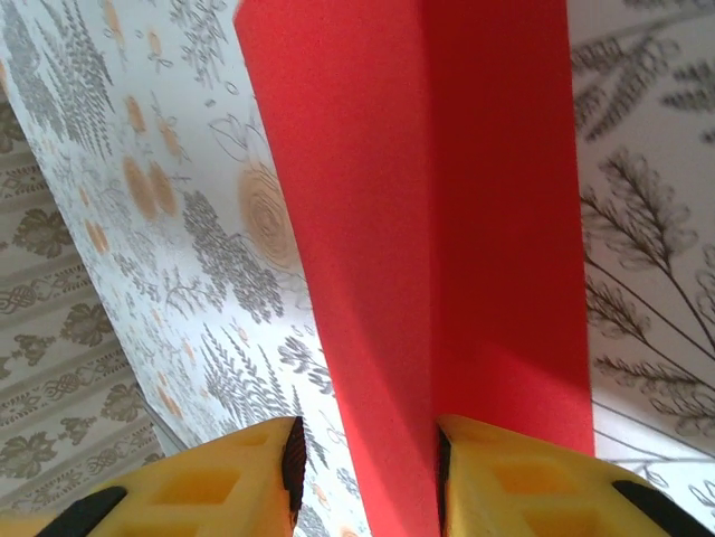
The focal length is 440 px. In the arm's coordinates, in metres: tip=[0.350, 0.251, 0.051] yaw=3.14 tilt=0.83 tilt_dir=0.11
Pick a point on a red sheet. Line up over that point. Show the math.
Red sheet: pixel (418, 122)
Going straight down, the gripper lands at: (456, 362)
Error right in the picture ≈ -0.015 m
Error up in the picture ≈ 0.058 m
Picture right, in the arm's axes = (cos(yaw), sin(yaw)) = (cos(3.14), sin(3.14)) = (-1.000, 0.002)
Picture up, in the arm's axes = (-sin(yaw), cos(yaw)) = (-0.002, -1.000)
Move = error right × picture right + error up × picture up = -0.015 × (-1.000, 0.002) + 0.058 × (-0.002, -1.000) = (0.015, -0.058) m
New position = tip + move = (0.350, 0.251) + (0.015, -0.058) = (0.365, 0.193) m
Length of the move = √(0.015² + (-0.058)²) = 0.060 m
Lined up before moving (within 0.02 m)? 0.060 ≥ 0.02, so no
